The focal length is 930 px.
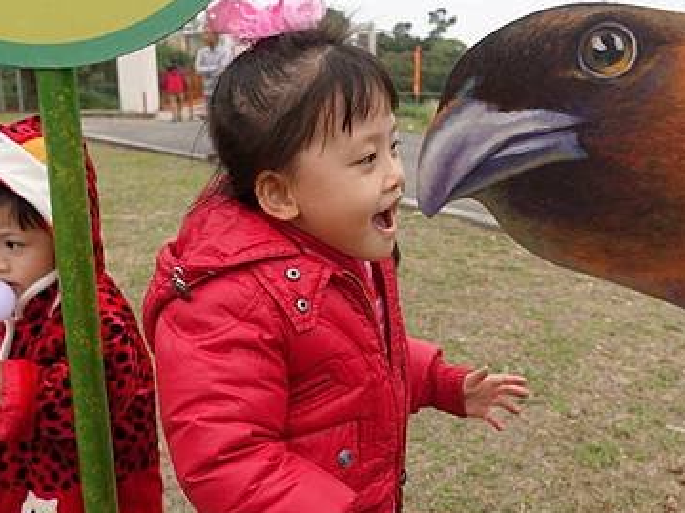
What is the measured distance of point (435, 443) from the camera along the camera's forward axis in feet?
9.49

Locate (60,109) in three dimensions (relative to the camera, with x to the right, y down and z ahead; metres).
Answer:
(-0.34, -0.18, 1.16)

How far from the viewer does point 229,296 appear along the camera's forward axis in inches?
43.6

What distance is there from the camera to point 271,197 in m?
1.18

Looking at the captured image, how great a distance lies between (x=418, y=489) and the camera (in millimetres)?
2614

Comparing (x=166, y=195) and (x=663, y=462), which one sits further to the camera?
(x=166, y=195)

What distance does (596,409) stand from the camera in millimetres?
3144

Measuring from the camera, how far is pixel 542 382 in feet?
11.0

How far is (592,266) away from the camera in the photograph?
1.45 m

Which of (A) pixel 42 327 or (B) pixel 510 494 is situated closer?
(A) pixel 42 327

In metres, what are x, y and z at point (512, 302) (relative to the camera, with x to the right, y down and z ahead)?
(0.79, 0.21, 4.30)

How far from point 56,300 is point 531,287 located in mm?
3361

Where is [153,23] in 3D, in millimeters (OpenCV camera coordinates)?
(-217, -267, 1094)

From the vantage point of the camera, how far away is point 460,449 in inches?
112

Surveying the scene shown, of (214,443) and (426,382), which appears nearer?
(214,443)

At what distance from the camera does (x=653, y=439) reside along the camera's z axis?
2.93 meters

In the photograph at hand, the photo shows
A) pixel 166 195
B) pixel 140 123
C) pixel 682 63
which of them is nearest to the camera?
pixel 682 63

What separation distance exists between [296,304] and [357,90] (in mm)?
271

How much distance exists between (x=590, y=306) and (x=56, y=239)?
3.40m

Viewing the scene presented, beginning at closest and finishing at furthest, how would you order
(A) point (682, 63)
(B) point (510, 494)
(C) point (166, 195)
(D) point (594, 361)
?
(A) point (682, 63) < (B) point (510, 494) < (D) point (594, 361) < (C) point (166, 195)

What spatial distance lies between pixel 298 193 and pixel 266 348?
0.66 ft

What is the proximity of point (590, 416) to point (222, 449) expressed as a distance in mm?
2284

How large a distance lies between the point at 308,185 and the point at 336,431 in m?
0.32
